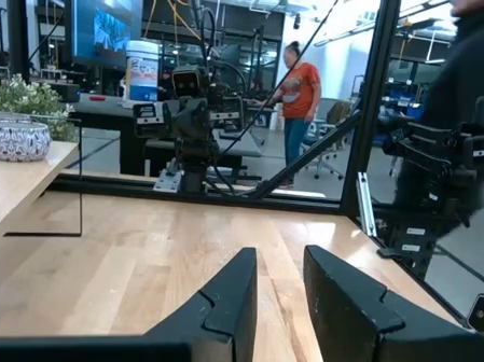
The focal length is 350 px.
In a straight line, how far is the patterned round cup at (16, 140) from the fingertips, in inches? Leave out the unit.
14.1
